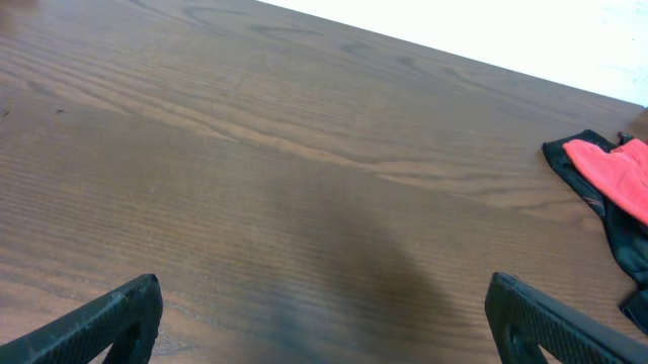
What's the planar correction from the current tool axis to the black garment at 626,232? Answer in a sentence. Move the gripper 31.1 centimeters to the right and 11.5 centimeters down.
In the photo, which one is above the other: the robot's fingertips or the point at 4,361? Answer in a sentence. The robot's fingertips appear above the point at 4,361 in the photo.
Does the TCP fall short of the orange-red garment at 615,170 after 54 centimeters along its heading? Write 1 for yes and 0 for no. 0
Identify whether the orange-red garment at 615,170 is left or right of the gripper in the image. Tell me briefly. For the orange-red garment at 615,170, it's right.
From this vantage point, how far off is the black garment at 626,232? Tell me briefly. Roughly 33.3 centimeters from the viewpoint.
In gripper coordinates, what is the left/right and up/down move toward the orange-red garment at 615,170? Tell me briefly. You'd move 34.1 centimeters to the right and 7.6 centimeters down.
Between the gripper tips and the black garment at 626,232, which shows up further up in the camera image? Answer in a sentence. The black garment at 626,232 is further up in the camera image.
